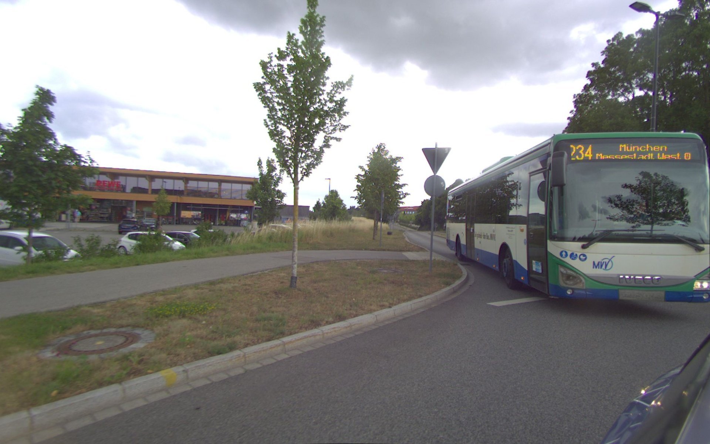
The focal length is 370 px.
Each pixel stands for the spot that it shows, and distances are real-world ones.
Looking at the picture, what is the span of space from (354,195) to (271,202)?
601 centimetres

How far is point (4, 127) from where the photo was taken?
1090 centimetres

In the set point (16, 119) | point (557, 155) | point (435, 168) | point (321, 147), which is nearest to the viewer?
point (557, 155)

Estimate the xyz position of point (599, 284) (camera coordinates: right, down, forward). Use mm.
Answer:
(3953, 1015, 5832)

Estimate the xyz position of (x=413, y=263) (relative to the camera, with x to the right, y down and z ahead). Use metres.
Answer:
(2.06, 1.45, 12.00)

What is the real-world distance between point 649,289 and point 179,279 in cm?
839

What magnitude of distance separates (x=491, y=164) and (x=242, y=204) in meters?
52.7

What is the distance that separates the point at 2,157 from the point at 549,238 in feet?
49.3

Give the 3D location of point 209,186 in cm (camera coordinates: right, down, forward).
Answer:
(-2819, -605, 7328)

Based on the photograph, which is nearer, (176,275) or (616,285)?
(616,285)

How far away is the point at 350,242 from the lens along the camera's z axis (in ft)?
63.1

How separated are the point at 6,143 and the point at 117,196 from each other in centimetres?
4749

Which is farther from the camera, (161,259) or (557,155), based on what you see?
(161,259)

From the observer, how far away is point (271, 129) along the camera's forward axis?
632cm

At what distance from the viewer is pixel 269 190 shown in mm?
25726

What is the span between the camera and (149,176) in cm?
6045

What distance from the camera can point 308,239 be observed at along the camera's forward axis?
18.5 metres

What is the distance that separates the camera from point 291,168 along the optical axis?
6.86 metres

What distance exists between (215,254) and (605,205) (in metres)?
10.9

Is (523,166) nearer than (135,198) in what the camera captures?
Yes

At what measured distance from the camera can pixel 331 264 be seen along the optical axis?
11083 millimetres

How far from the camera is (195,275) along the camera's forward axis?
8.09 m

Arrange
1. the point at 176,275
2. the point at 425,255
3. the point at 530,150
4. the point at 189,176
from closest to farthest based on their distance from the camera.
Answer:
the point at 530,150 < the point at 176,275 < the point at 425,255 < the point at 189,176
